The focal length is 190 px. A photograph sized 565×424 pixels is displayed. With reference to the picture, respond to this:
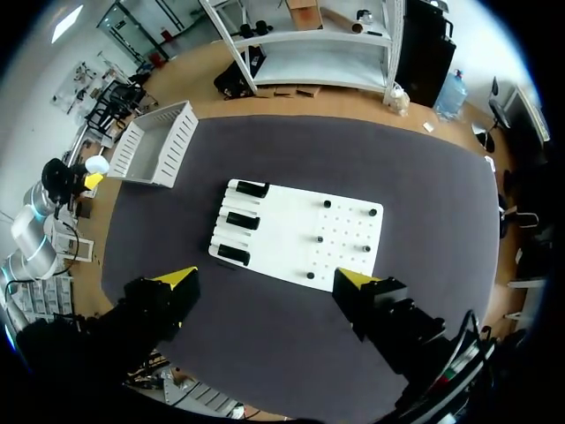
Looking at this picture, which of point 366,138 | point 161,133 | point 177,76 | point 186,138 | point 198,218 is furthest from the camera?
point 177,76

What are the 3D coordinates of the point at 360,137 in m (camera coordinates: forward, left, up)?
(0.330, -0.181, 0.139)

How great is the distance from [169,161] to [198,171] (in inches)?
3.30

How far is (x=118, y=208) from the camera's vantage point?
49.8 cm

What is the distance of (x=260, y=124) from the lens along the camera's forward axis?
1.332ft

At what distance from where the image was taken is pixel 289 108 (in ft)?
4.36

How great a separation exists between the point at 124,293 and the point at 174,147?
1.554 feet

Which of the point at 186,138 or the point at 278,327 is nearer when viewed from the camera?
the point at 278,327

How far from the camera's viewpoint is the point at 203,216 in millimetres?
380

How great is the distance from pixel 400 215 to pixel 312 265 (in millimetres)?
179

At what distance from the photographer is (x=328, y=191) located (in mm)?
321

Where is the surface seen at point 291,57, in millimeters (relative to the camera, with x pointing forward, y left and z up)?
(1303, -185, 1353)

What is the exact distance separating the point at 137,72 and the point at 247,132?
16.055 ft

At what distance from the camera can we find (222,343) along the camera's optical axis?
0.29 metres

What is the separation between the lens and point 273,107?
4.517 feet

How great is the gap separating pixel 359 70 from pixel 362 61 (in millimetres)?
174

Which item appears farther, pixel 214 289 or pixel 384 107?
pixel 384 107

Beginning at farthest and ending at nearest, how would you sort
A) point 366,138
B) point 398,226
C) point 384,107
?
point 384,107 → point 366,138 → point 398,226

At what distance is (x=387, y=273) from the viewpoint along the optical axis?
0.25 metres

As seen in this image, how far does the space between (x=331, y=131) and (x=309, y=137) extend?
4.9 centimetres

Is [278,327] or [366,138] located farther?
[366,138]

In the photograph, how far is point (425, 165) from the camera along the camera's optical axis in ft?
0.90

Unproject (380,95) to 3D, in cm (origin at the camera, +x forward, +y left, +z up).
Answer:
(113.9, -88.6, 90.0)
